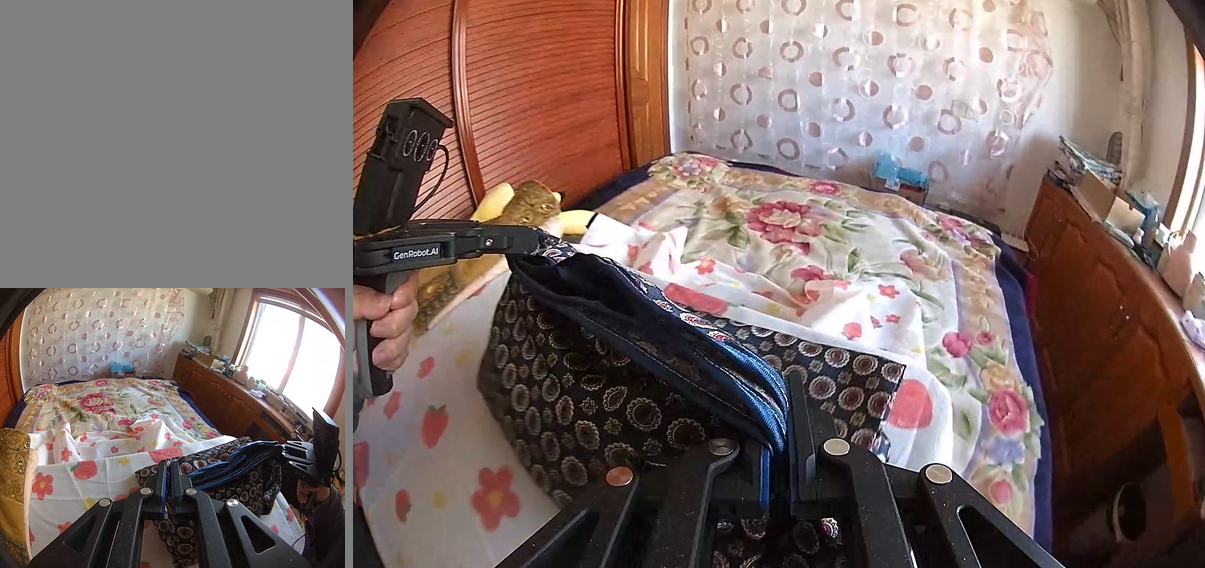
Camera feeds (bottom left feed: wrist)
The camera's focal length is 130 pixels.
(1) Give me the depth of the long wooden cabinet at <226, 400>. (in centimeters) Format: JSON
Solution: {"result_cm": 129.9}
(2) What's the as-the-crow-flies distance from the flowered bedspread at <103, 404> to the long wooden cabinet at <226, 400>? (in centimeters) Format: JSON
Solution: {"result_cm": 117.5}
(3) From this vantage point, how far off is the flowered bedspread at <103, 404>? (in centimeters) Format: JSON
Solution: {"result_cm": 77.5}
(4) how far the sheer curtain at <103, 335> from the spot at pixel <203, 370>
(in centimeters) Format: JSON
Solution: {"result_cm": 136.6}
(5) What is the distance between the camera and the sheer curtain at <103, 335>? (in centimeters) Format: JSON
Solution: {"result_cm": 117.7}
